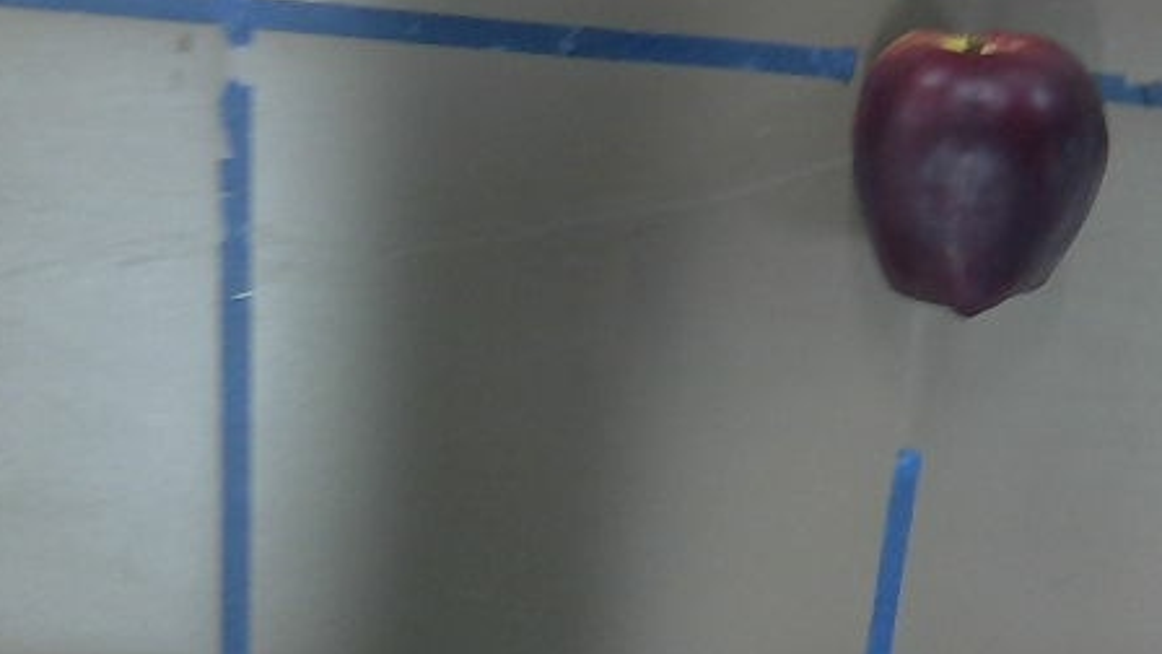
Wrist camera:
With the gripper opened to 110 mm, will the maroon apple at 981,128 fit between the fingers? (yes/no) Yes
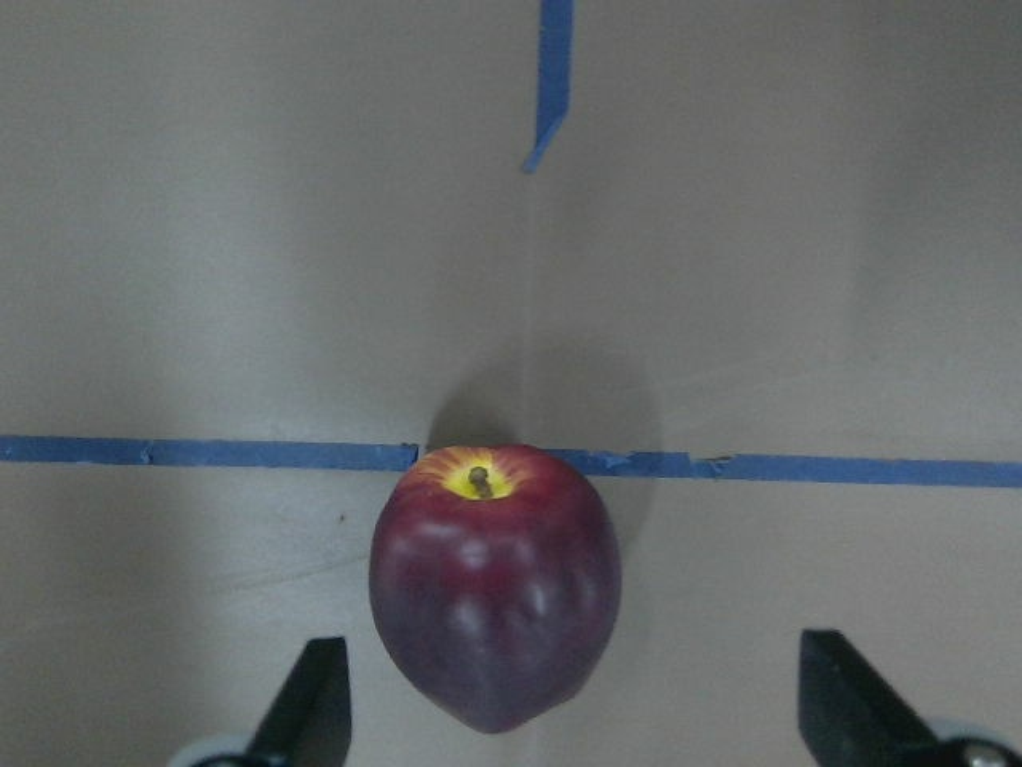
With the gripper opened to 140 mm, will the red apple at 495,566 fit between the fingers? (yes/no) Yes
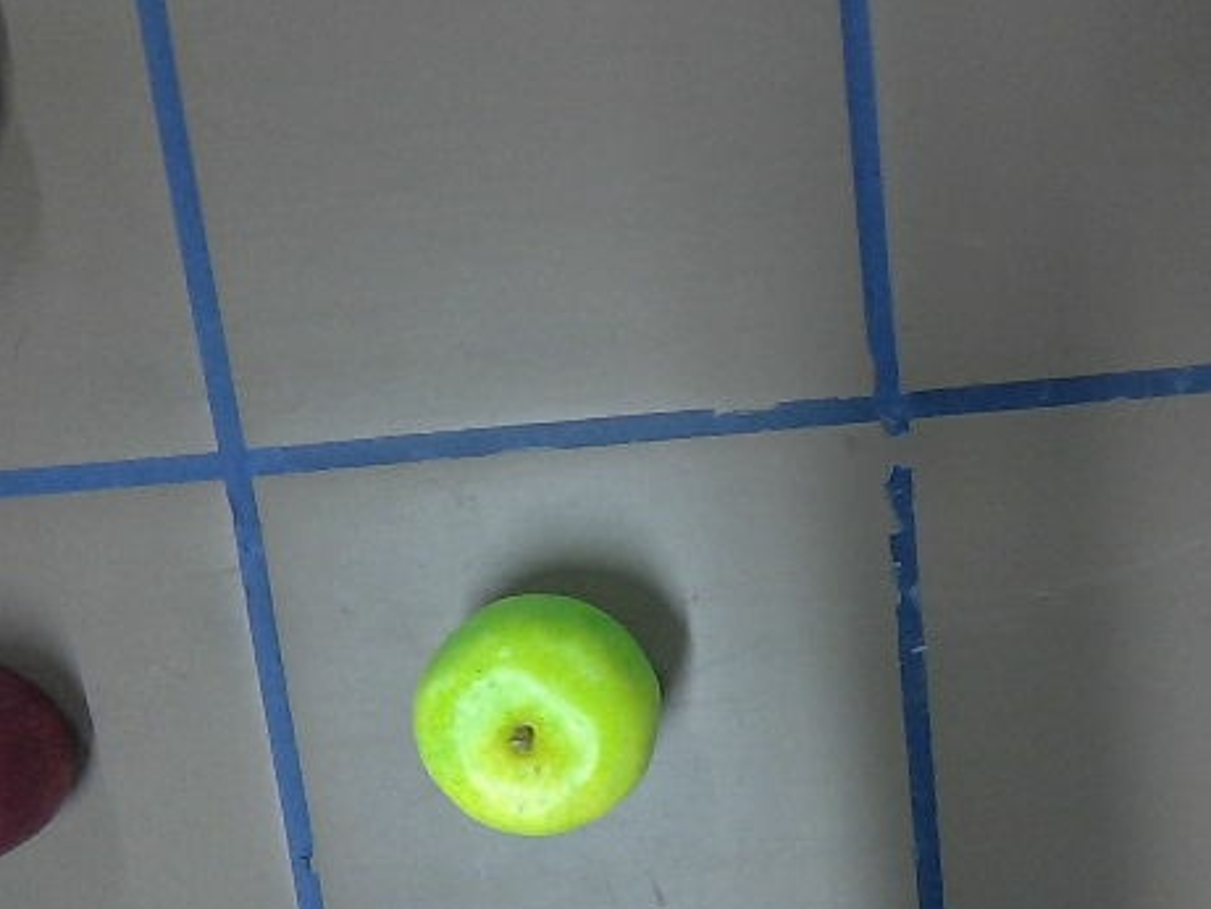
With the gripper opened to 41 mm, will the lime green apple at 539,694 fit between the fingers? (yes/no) No
